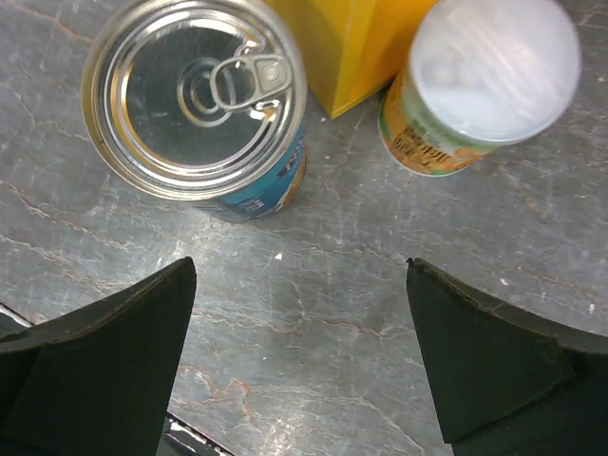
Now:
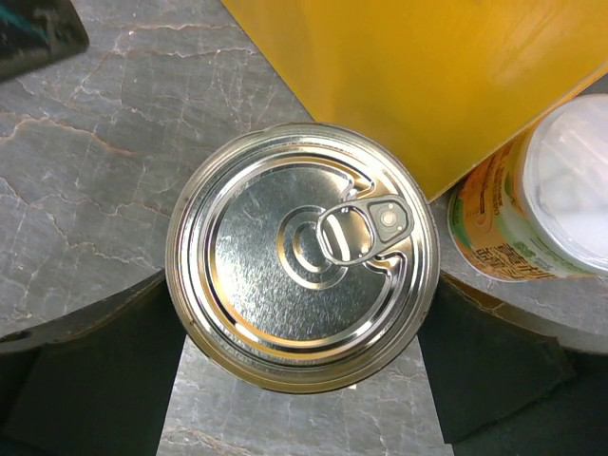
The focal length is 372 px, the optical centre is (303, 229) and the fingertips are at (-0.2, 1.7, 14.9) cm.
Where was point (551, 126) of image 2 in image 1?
[441, 7]
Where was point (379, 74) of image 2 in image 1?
out of view
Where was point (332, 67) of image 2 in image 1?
out of view
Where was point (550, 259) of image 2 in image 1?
[435, 133]
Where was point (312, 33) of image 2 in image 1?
out of view
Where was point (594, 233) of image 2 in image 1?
[469, 106]
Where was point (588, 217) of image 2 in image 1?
[466, 92]
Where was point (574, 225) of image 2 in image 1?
[452, 99]
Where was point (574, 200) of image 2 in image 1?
[455, 77]
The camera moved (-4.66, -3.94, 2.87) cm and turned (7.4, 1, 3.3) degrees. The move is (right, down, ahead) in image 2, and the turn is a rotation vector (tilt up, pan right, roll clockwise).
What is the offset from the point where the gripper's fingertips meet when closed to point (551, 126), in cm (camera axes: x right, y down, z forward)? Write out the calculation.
Match in image 1: (441, 7)
Lens distortion: small
Corrected for the turn = (441, 7) rotated by (-7.4, -1, -3.3) degrees = (414, 62)
Disparity in x = 414 - 551 = -137 px
Pixels from centre = 414 - 303 = 111 px
Depth = (focal length · move right - pixels from centre · move ahead) / disparity = (372 · (-4.66) - 111 · 2.87) / (-137) = (-1733.52 - 318.57) / (-137) = -2052.09 / (-137) = 15.0 cm
Right of the camera = (x - centre x) · depth / focal length = (551 - 303) · 15.0 / 372 = 10.0 cm
Down from the camera = (y - centre y) · depth / focal length = (126 - 229) · 15.0 / 372 = -4.2 cm
From the fingertips = (right, down, depth) - fingertips = (10.0, -4.2, 15.0) - (-0.2, 1.7, 14.9) = (10.2, -5.9, 0.1) cm
If I closed now, would that point be between the fingertips? no
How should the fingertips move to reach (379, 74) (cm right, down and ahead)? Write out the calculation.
Match in image 1: out of view, so can't triangulate
Depth by eye ≈ 13.9 cm
Right of the camera = (x - centre x) · depth / focal length = (379 - 303) · 13.9 / 372 = 2.8 cm
Down from the camera = (y - centre y) · depth / focal length = (74 - 229) · 13.9 / 372 = -5.8 cm
From the fingertips = (right, down, depth) - fingertips = (2.8, -5.8, 13.9) - (-0.2, 1.7, 14.9) = (3.0, -7.5, -1.0) cm
If I closed now, would that point be between the fingertips? no
